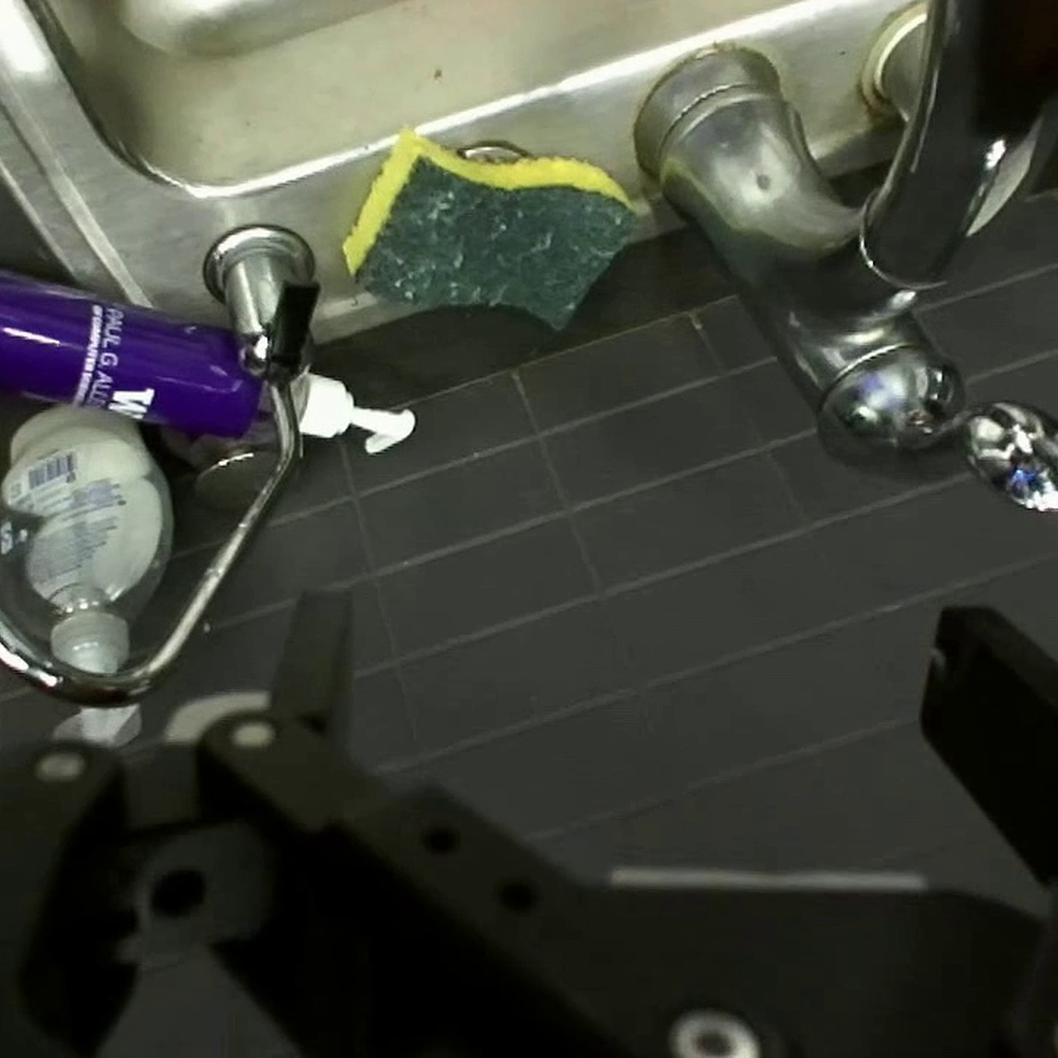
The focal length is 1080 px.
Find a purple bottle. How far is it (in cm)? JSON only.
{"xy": [27, 335], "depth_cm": 41.7}
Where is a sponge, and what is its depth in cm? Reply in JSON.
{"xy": [484, 232], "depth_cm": 43.8}
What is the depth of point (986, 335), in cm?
54.3
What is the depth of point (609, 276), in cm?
52.4
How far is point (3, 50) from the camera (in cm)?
36.7
